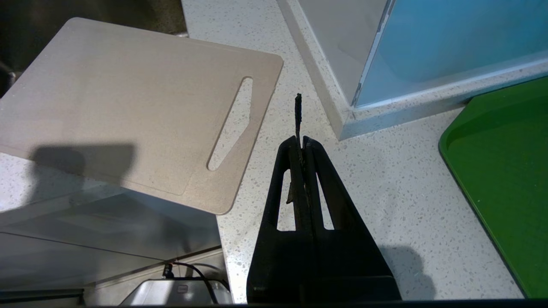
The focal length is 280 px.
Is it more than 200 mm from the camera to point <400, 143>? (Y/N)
Y

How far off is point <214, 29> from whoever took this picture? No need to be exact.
~438 mm

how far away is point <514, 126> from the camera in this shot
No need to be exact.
~351 mm

